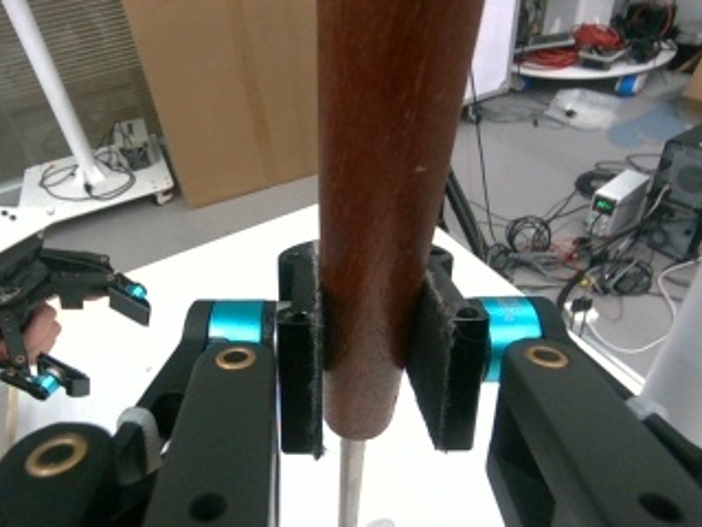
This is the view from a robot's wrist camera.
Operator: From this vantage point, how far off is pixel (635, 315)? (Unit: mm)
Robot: Somewhere near 1424 mm.
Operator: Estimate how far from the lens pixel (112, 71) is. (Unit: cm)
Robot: It's about 214.5 cm away.
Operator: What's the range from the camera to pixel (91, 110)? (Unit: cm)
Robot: The depth is 218.6 cm.
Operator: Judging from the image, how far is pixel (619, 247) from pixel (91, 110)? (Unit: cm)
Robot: Close to 229.1 cm.
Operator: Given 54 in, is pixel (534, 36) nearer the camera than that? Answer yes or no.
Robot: no
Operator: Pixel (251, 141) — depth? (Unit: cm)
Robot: 197.2 cm, roughly.
